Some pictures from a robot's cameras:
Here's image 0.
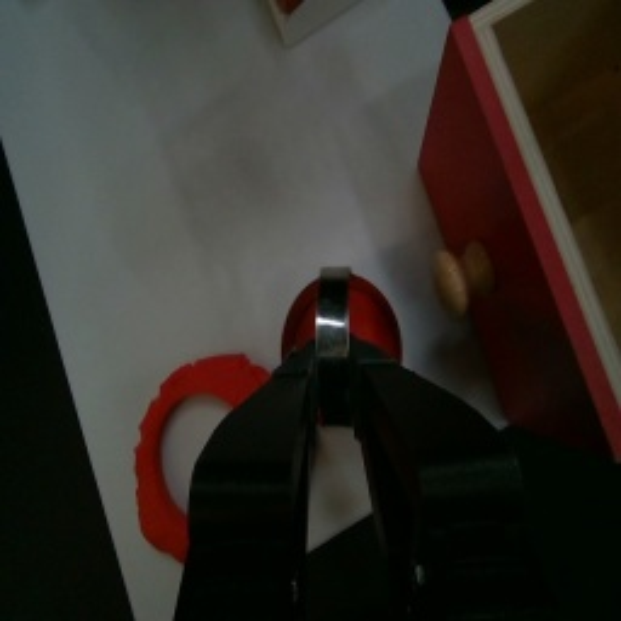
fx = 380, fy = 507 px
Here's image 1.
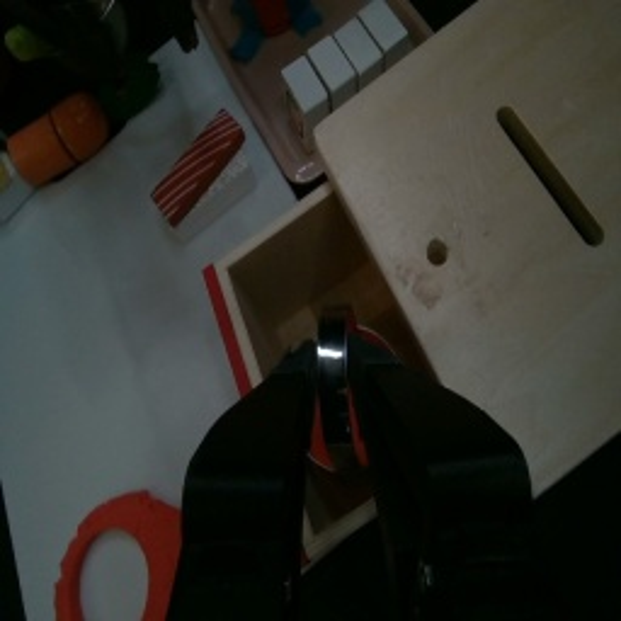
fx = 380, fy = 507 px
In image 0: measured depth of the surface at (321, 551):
18 centimetres.
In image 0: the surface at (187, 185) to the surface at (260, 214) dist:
5 centimetres.
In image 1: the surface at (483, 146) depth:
16 centimetres.
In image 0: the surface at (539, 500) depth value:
17 centimetres.
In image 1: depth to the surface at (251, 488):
7 centimetres.
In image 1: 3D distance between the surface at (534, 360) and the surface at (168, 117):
31 centimetres.
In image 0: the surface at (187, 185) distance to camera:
22 centimetres.
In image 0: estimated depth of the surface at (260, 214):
21 centimetres.
